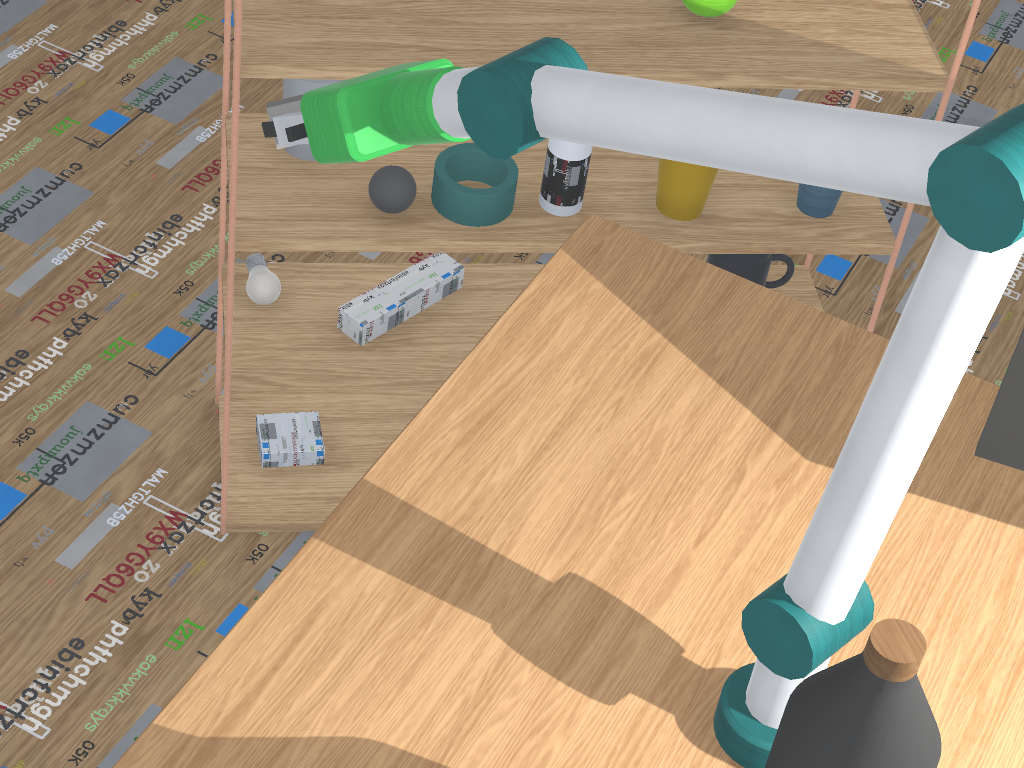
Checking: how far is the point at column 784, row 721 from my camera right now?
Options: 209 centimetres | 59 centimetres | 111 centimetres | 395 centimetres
111 centimetres
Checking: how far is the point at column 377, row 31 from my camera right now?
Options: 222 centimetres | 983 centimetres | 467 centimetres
222 centimetres
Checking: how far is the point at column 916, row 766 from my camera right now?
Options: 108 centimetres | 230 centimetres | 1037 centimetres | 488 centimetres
108 centimetres
